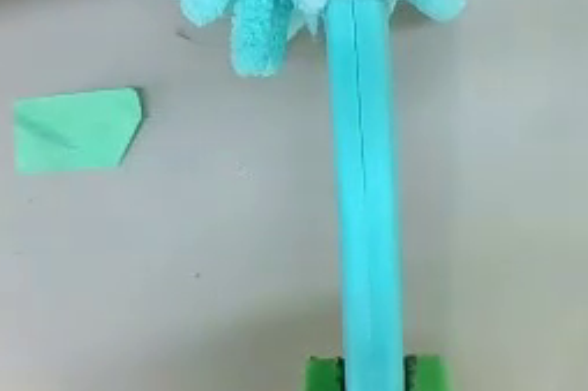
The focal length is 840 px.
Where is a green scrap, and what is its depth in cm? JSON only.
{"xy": [68, 130], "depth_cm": 22.1}
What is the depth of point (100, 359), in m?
0.226
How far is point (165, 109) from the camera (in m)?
0.222
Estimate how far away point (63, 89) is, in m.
0.221
